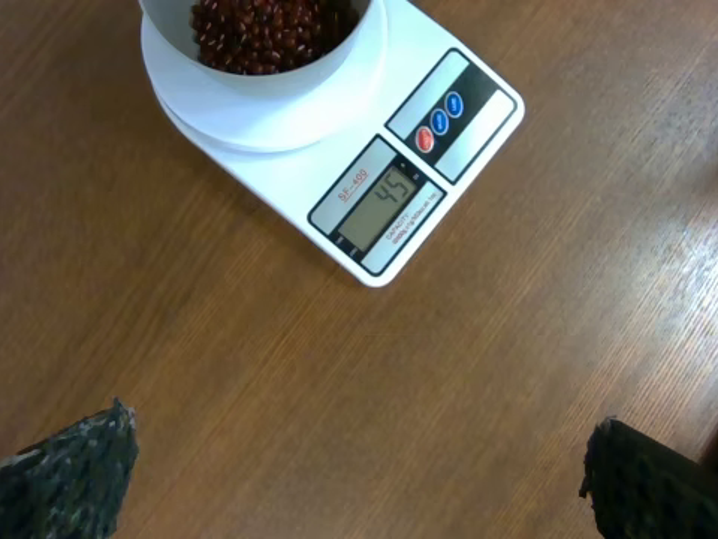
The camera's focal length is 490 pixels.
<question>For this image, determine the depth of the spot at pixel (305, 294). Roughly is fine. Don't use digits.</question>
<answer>Thirty centimetres</answer>
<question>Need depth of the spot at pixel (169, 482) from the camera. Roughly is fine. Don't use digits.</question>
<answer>Twenty-nine centimetres</answer>
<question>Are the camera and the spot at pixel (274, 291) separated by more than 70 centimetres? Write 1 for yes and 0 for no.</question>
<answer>0</answer>
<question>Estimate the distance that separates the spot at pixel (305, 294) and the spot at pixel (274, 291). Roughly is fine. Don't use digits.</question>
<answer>Two centimetres</answer>
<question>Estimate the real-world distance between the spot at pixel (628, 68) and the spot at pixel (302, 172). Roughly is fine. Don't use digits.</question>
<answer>Twenty-three centimetres</answer>
